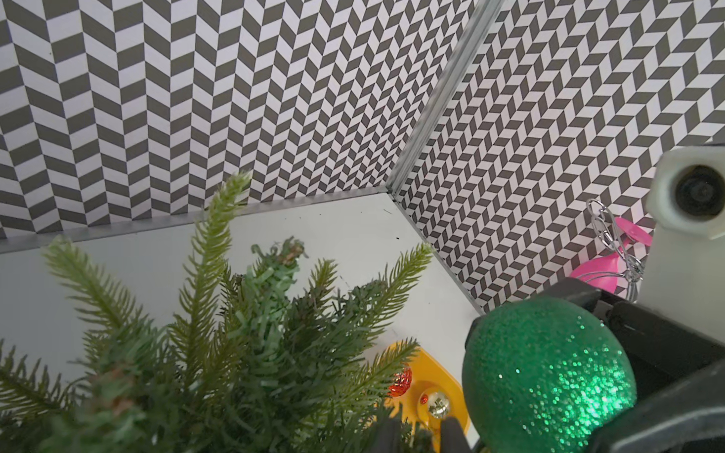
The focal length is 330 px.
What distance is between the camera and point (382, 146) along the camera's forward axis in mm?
756

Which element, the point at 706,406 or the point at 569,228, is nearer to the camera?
the point at 706,406

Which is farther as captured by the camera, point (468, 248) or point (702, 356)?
point (468, 248)

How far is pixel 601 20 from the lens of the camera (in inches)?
19.86

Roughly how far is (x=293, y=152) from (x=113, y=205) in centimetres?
26.9

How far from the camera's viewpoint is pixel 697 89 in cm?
43.3

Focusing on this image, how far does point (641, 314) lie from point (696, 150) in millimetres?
70

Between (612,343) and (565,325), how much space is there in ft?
0.049

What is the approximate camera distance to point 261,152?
0.576 meters

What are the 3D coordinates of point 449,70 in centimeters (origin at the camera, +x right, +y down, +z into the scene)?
(18.8, -30.6, 69.2)

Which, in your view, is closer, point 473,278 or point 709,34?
point 709,34

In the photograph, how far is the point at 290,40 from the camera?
0.469m

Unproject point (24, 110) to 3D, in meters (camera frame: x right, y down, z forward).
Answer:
(-0.336, -0.108, 0.381)

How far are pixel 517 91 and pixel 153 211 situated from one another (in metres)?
0.665

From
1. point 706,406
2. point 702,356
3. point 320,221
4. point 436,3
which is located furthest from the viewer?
point 320,221

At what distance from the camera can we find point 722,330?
4.84 inches

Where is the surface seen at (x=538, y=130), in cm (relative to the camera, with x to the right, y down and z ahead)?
(34.2, -17.2, 60.8)

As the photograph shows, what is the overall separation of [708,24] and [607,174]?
22.2cm

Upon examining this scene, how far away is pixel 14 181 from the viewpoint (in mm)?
423

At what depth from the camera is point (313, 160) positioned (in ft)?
2.172

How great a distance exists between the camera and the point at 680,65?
0.442m

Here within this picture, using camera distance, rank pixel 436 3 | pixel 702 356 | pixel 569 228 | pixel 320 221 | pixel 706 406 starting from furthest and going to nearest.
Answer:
pixel 320 221
pixel 569 228
pixel 436 3
pixel 702 356
pixel 706 406

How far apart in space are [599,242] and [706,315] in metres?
0.524
